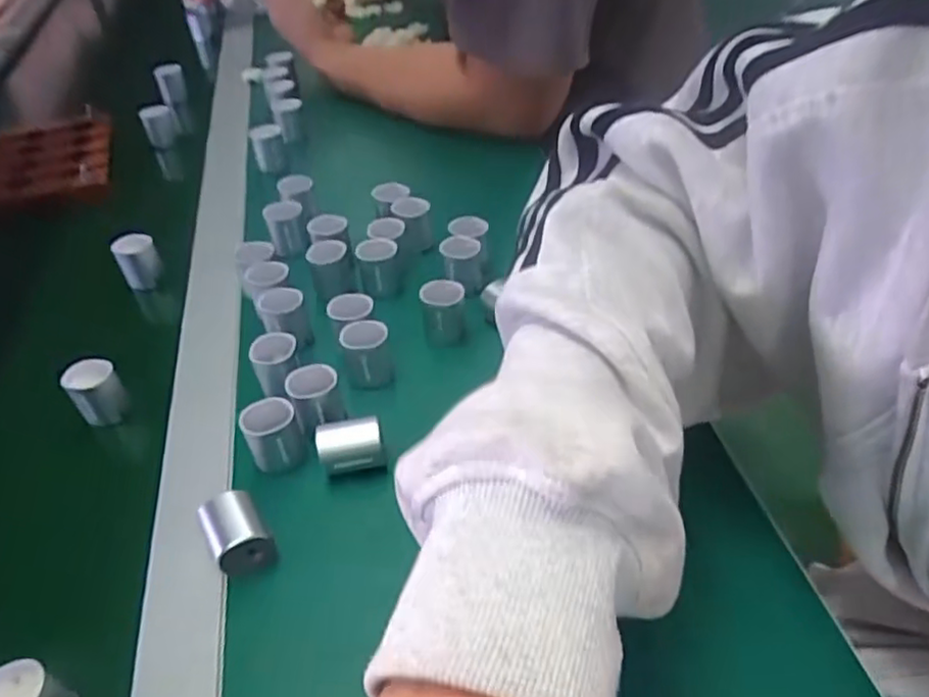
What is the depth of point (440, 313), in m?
0.467
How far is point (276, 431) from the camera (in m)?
0.399
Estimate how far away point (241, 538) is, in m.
0.357
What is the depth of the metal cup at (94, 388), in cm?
46.5
